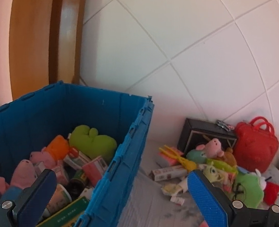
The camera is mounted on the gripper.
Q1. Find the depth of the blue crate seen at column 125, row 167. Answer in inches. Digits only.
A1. 9.9

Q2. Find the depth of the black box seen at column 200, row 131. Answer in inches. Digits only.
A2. 27.1

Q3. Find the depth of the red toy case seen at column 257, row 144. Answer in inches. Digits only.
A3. 25.0

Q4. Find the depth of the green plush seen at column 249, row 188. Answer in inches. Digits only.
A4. 17.8

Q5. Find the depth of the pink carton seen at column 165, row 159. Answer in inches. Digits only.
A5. 25.8

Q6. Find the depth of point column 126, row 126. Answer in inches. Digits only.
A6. 24.8

